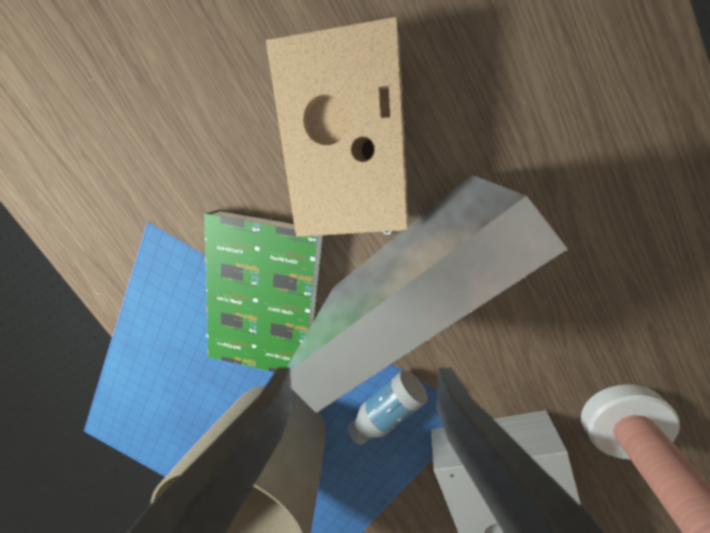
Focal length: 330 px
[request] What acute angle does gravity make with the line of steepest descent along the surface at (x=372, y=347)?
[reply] 90°
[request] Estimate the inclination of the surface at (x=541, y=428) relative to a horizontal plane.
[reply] 90°
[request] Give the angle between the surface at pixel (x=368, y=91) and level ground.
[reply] 0°
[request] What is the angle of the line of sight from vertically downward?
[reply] 21°
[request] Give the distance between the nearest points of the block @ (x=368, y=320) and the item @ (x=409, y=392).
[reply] 9 cm
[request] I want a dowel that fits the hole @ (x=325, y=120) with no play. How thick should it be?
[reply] 4 cm
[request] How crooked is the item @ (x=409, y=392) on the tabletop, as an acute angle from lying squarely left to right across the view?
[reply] 50°
